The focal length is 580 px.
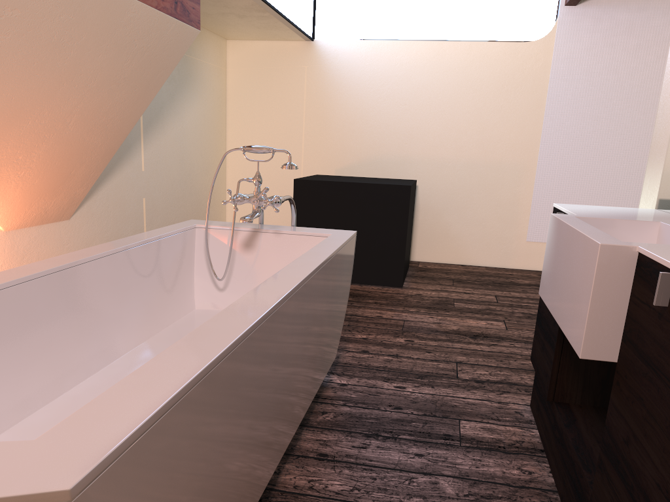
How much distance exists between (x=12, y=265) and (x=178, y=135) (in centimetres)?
198

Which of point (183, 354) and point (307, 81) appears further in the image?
point (307, 81)

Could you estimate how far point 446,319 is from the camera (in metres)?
3.59

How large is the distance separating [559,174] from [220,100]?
3081 millimetres

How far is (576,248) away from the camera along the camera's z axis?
1.46 m

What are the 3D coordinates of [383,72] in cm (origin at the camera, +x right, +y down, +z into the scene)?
(43, -178, 511)

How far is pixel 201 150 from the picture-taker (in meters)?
4.95

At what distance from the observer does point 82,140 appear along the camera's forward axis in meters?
2.75

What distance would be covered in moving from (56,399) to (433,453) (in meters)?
1.23

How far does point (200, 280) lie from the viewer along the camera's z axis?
2.61 metres

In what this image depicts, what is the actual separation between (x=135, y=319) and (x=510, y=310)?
102 inches

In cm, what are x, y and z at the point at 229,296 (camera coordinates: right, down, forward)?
(-47, 10, 258)

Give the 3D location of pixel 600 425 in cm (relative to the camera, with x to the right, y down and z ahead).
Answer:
(84, 48, 184)

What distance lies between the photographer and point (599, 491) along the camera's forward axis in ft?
4.42

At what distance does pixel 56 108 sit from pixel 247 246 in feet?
3.17

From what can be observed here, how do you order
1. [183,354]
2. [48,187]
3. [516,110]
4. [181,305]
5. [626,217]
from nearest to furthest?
[183,354]
[626,217]
[181,305]
[48,187]
[516,110]

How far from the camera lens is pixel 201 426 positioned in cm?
100

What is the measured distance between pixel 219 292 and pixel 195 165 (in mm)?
2573

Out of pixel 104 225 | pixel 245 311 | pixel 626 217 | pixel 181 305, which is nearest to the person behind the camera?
pixel 245 311

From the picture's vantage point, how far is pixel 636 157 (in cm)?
486

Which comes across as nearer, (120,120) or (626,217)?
(626,217)

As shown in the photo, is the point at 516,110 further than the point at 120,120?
Yes

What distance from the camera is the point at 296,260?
1.91m
